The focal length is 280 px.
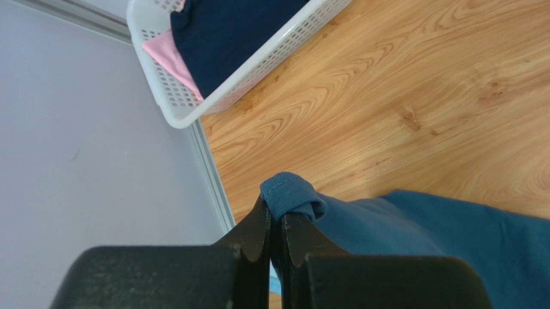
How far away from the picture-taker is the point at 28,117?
373 mm

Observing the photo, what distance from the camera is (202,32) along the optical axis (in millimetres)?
453

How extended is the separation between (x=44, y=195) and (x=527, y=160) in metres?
0.566

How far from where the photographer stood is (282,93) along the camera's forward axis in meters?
0.442

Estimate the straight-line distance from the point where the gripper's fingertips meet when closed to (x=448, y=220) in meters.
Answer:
0.262

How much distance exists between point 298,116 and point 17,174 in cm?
37.1

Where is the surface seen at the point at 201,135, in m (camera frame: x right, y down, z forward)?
(-0.154, -0.044, 0.558)

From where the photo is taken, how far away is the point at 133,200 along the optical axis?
442 millimetres

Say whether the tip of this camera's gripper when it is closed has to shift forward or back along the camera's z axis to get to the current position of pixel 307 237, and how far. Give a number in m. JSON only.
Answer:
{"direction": "back", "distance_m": 0.068}

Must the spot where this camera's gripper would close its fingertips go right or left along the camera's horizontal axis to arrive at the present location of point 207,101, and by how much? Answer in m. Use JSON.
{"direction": "left", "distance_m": 0.097}

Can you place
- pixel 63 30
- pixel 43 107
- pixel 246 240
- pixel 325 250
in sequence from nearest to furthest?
pixel 325 250, pixel 246 240, pixel 43 107, pixel 63 30

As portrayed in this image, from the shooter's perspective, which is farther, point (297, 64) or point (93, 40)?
point (93, 40)

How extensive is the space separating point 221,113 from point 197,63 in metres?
0.095

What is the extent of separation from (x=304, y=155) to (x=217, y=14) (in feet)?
0.873

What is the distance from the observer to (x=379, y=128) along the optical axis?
368 mm

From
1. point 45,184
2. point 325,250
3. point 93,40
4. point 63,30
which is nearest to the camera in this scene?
point 325,250

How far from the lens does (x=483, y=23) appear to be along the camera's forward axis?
1.018 ft

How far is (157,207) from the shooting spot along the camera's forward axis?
471 millimetres

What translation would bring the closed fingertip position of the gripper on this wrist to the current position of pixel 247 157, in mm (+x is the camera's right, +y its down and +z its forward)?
(-53, -18, 328)

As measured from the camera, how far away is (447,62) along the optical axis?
0.328 m

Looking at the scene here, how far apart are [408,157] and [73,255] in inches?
17.32

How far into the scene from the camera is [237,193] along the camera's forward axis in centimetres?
48.9

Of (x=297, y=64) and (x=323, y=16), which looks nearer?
(x=323, y=16)

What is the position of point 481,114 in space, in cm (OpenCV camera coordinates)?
(22.9, -4.8, 31.2)

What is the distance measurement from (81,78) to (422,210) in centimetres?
55.0

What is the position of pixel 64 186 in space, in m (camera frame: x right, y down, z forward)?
(-0.290, 0.039, 0.373)

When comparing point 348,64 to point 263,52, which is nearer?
point 263,52
